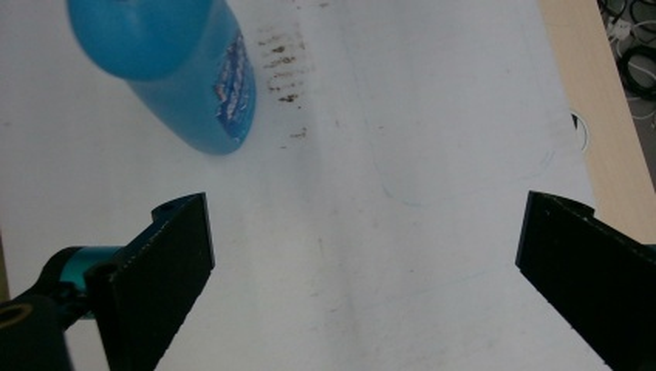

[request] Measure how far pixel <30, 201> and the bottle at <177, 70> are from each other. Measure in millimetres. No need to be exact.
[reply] 221 mm
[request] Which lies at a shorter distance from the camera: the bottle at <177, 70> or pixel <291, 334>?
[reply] the bottle at <177, 70>
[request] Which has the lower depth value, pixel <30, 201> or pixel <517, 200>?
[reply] pixel <30, 201>
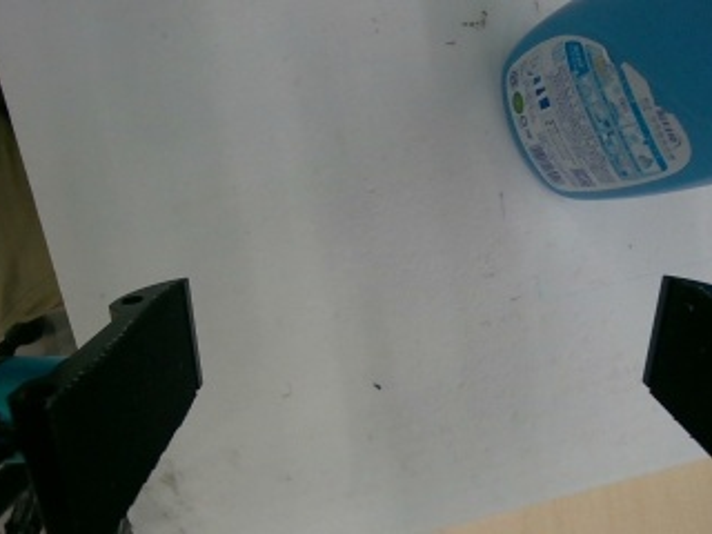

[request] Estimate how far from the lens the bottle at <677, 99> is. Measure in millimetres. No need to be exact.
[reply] 148 mm
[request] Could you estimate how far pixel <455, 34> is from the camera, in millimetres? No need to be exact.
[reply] 253 mm
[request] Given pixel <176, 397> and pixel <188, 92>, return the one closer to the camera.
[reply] pixel <176, 397>
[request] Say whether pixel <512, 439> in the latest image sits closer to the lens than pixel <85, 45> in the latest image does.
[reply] no
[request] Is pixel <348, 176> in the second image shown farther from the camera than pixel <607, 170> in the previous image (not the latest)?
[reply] no
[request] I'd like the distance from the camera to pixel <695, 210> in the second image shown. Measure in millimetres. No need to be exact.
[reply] 274 mm
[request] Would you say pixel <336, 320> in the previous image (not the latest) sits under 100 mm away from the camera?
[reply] no
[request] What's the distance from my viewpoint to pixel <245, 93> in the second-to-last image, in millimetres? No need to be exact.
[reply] 237 mm
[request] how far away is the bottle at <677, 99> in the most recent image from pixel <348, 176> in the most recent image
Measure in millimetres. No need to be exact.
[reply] 151 mm
